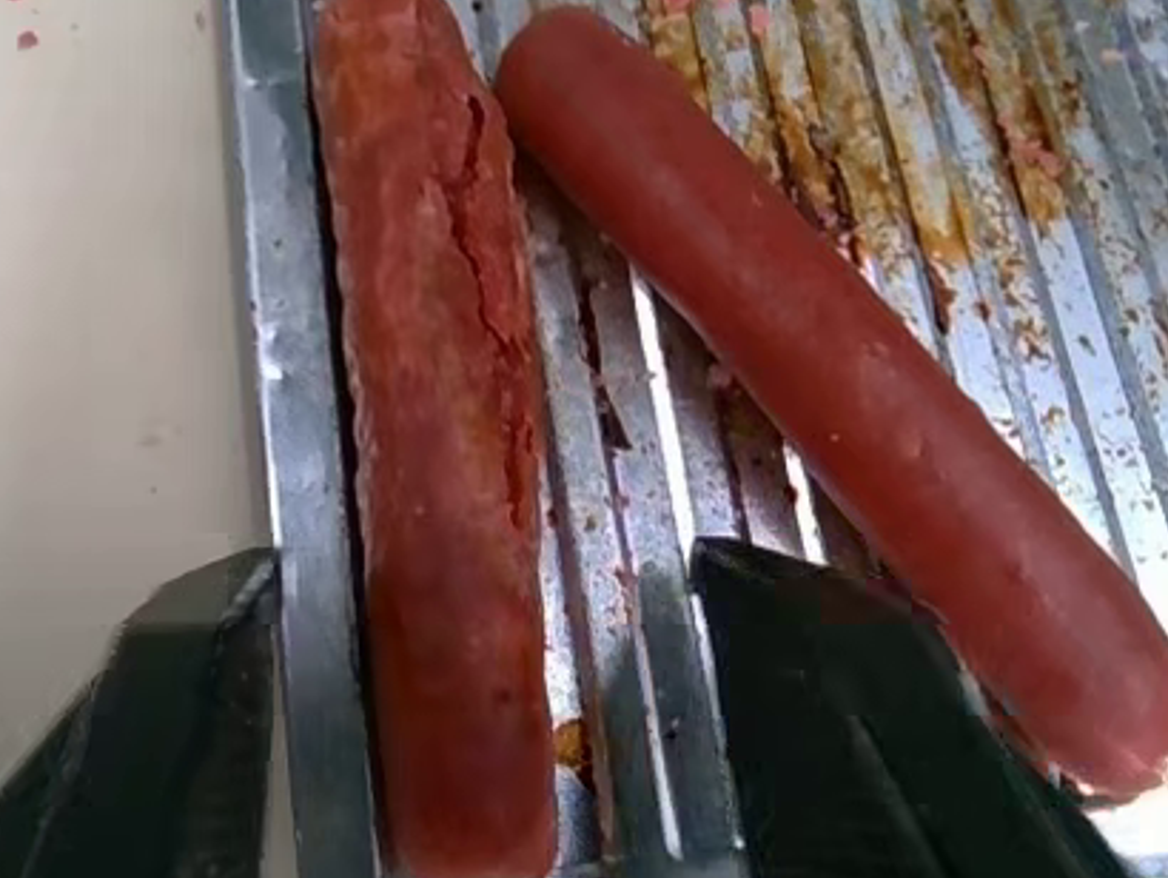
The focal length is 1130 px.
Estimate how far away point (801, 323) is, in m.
0.119
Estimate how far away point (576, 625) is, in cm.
12.5
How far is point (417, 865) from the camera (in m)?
0.105
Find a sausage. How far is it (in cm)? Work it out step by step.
Position in the image: (1041, 614)
Opposite edges: (533, 21), (1166, 762)
Size in the image = sqrt((1166 - 533)^2 + (762 - 21)^2) = 975 px
True size: about 10.5 cm
Depth = focal length * true size / size in the image = 1130 * 10.5 / 975 = 12.2 cm
